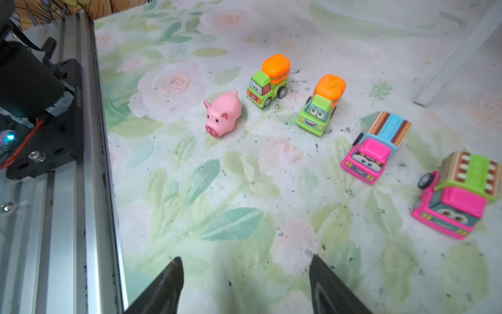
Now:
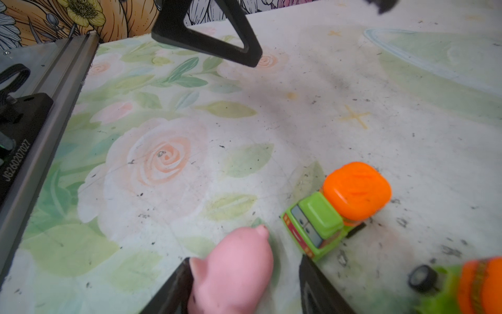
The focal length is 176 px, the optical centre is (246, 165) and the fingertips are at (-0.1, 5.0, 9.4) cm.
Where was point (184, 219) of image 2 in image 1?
[196, 106]
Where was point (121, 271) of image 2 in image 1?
[169, 130]
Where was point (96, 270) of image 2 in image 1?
[156, 132]
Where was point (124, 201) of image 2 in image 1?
[158, 105]
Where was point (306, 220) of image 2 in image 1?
[255, 83]
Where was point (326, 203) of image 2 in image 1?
[262, 73]
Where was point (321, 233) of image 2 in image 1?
[261, 85]
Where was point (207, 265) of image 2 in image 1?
[213, 104]
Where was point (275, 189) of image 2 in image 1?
[243, 86]
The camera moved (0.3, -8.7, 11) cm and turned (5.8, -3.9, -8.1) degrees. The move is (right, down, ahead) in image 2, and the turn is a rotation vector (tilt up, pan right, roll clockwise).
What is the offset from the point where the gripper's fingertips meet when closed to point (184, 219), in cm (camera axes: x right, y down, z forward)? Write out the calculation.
In image 1: (196, 106)
Lens distortion: small, but non-square pixels can throw off triangulation
Estimated depth: about 11.9 cm
Right of the camera: about -4.2 cm
Down from the camera: about 3.4 cm
Offset = (right, down, depth) - fingertips = (-4.2, 3.4, 11.9) - (-0.1, 5.0, 9.4) = (-4.1, -1.6, 2.5) cm
Between the fingers? no
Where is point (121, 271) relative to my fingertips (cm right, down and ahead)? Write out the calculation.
In image 1: (169, 130)
Lens distortion: small
With the camera's turn undone = (169, 130) rotated by (-5.8, 3.9, 8.1) degrees = (188, 140)
Parallax in y = 140 - 271 = -131 px
Pixels from centre = 140 - 165 = -25 px
Depth = (focal length * move down - pixels from centre * move ahead) / parallax = (176 * (-8.7) - (-25) * 11) / (-131) = (-1531.2 - (-275)) / (-131) = -1256.2 / (-131) = 9.6 cm
Right of the camera: about -6.8 cm
Down from the camera: about 5.4 cm
Offset = (right, down, depth) - fingertips = (-6.8, 5.4, 9.6) - (-0.1, 5.0, 9.4) = (-6.7, 0.4, 0.2) cm
Between the fingers? no
